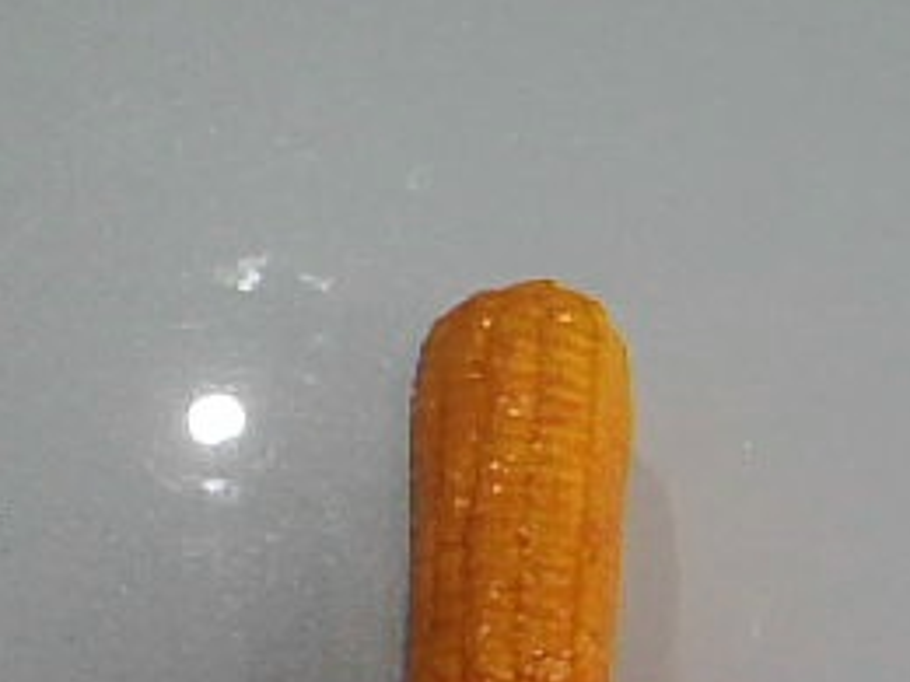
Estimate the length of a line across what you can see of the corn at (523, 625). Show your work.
Actual size ~ 3.8 cm
Edge pixels: (412, 621), (614, 630)
Size in the image = sqrt((614 - 412)**2 + (630 - 621)**2) = 202 px
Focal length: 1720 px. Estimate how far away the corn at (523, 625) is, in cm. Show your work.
Distance from the camera = focal length * actual size / size in the image = 1720 * 3.8 / 202 = 32.4 cm
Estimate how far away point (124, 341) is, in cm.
38.7
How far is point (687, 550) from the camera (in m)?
0.37
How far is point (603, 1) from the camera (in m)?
0.44
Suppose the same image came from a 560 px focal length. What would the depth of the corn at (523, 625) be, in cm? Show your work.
Distance from the camera = focal length * actual size / size in the image = 560 * 3.8 / 202 = 10.5 cm
